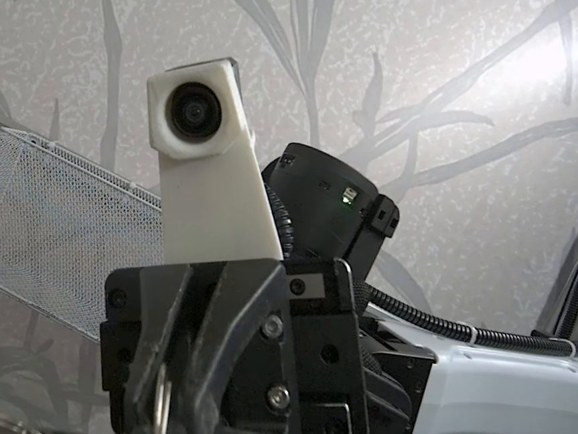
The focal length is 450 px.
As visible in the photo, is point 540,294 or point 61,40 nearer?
point 61,40

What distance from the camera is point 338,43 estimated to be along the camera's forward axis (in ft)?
2.241

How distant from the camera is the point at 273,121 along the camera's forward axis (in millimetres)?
670

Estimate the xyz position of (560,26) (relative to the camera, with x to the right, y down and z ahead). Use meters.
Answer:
(0.353, -0.248, 0.743)

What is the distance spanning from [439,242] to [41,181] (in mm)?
573

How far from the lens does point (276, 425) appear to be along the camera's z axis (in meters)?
0.157

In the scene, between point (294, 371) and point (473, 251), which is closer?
point (294, 371)

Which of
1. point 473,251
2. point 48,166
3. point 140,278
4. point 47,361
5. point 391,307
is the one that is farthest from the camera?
point 473,251

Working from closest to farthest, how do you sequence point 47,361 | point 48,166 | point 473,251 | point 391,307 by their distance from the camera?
point 391,307 < point 48,166 < point 47,361 < point 473,251

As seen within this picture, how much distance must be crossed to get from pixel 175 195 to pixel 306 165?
99 mm

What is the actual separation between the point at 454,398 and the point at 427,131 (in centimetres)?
46.1

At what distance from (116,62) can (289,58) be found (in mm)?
252

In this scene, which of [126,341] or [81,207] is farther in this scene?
[81,207]

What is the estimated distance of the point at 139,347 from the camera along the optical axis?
0.118 m

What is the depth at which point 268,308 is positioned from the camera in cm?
15.4

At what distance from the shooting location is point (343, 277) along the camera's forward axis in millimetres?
188

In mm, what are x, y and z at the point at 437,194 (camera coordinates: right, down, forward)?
(194, -32, 725)

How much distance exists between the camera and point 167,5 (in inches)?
24.66

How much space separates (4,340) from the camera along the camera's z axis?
604 millimetres

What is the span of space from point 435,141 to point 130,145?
1.426 feet

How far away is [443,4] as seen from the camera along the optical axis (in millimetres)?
709

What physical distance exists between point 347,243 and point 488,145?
538mm

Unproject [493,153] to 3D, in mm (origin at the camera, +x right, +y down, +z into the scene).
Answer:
(269, -85, 738)
